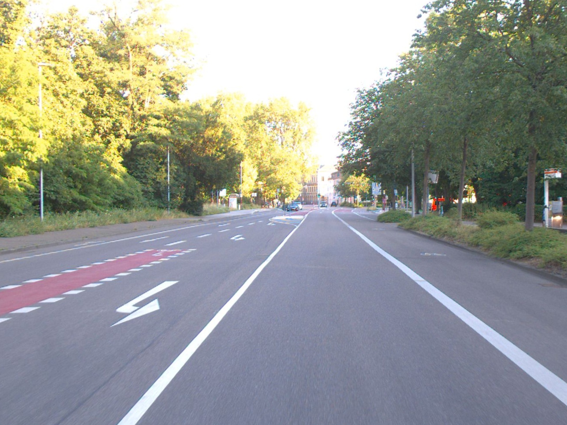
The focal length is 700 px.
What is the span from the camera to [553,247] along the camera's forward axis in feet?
53.3

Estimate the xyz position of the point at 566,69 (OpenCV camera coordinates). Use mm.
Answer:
(6947, -3353, 16647)

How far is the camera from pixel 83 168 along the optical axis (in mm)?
46343

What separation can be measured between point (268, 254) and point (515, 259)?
6.79 metres

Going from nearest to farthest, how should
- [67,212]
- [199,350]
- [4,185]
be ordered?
[199,350] → [4,185] → [67,212]

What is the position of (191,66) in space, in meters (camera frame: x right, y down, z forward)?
(-8.48, -12.94, 65.22)

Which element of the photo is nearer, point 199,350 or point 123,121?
point 199,350

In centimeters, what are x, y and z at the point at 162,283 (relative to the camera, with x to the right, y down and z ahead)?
(-224, 125, 1317)

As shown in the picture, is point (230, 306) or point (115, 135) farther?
point (115, 135)

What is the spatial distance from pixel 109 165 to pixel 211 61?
21008mm

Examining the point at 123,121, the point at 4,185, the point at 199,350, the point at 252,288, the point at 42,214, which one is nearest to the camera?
the point at 199,350

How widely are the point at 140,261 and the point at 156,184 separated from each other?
4792 cm

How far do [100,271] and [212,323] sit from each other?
25.9ft

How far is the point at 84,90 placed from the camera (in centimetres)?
5868

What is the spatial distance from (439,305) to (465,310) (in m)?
0.55

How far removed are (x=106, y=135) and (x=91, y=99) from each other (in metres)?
7.34

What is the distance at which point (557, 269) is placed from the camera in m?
15.0

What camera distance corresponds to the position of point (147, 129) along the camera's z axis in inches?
2541

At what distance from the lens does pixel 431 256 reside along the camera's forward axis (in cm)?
1963

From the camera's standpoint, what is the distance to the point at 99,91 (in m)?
61.4

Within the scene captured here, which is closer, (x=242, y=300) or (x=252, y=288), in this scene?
(x=242, y=300)

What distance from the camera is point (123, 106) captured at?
62.5m

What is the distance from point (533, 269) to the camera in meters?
16.3
